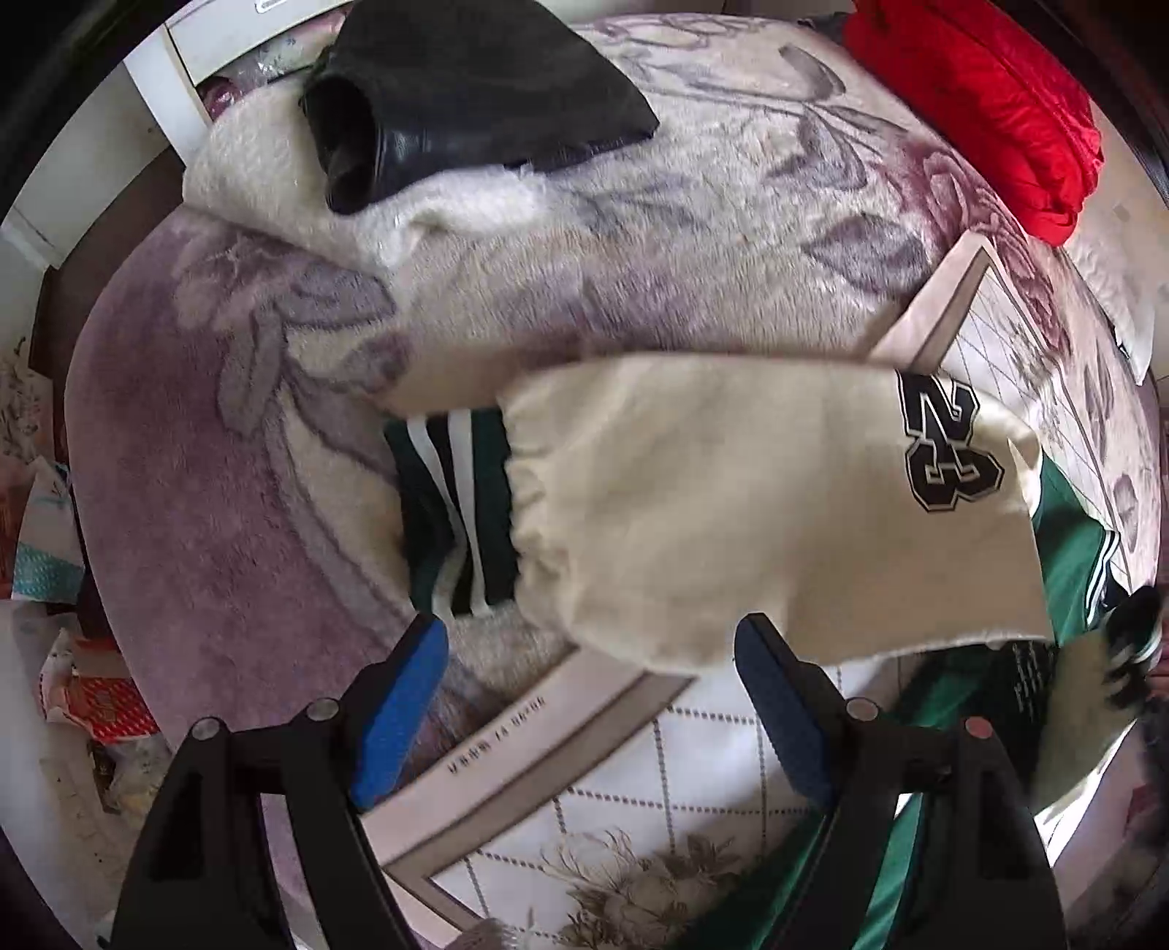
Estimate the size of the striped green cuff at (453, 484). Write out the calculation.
Real size ≈ 8.7 cm
Opposite edges: (443, 414), (472, 614)
Size in the image = √((472 - 443)² + (614 - 414)²) = 202 px
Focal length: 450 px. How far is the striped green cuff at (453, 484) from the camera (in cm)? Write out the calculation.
Distance = focal length × real size / size in the image = 450 × 8.7 / 202 = 19.4 cm
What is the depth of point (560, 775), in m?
0.17
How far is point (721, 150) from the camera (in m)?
0.26
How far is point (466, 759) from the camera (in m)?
0.17
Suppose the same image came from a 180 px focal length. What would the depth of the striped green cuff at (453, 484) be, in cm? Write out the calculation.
Distance = focal length × real size / size in the image = 180 × 8.7 / 202 = 7.8 cm
